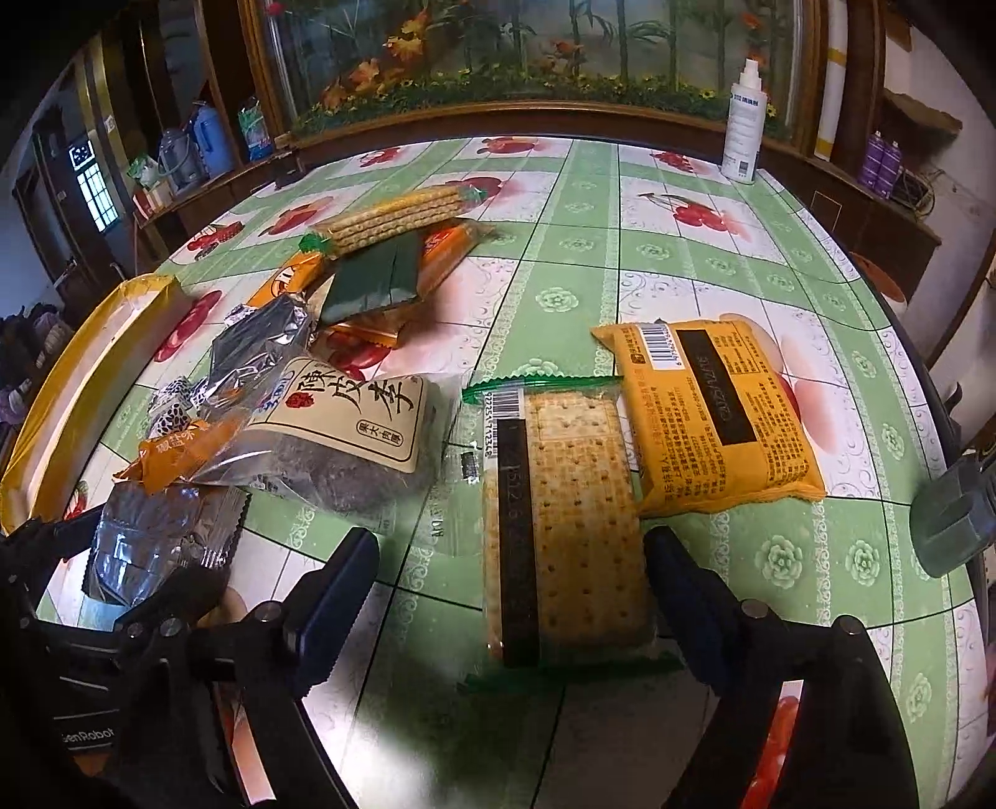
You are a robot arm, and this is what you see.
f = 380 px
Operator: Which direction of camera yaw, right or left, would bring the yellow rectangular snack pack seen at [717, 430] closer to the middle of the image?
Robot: right
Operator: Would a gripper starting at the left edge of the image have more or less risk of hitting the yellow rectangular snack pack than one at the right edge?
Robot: less
